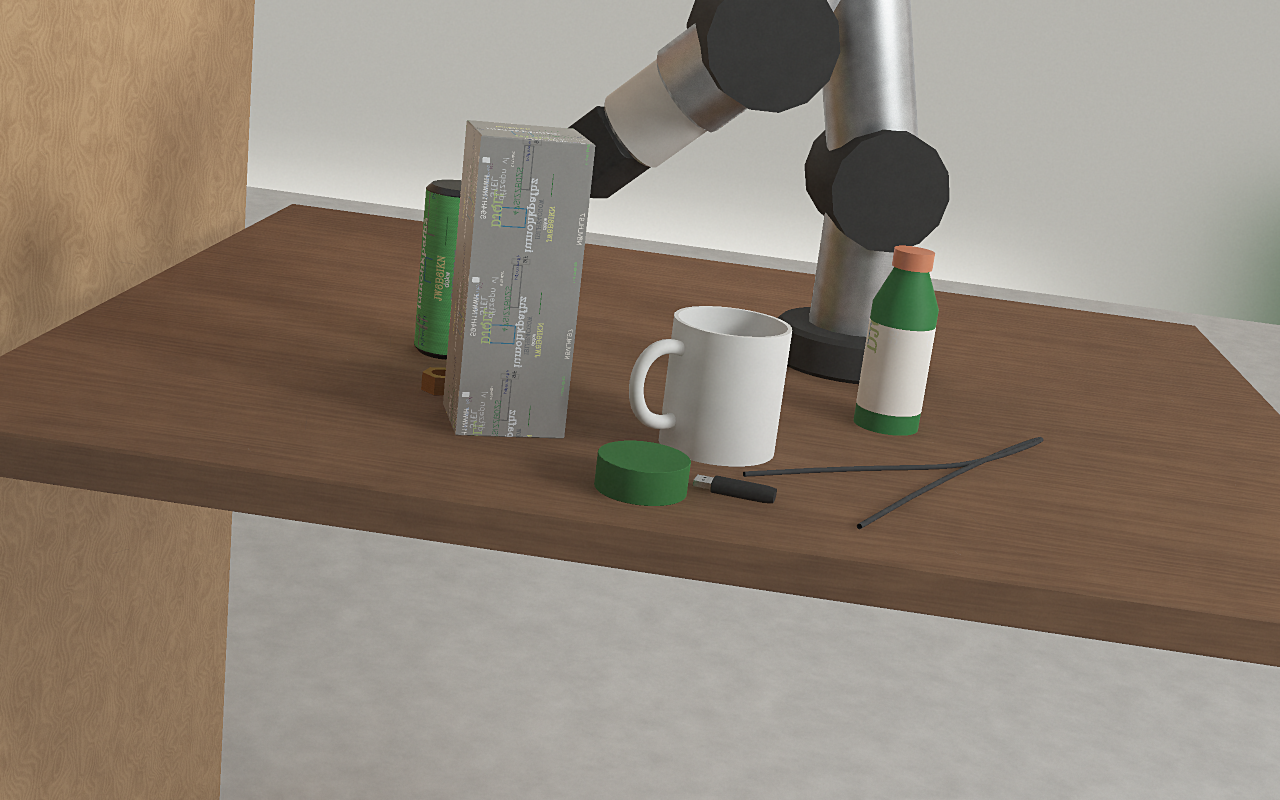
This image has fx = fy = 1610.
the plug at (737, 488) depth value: 103 cm.
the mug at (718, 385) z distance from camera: 108 cm.
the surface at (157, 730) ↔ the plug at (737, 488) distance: 97 cm.
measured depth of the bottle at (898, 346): 118 cm.
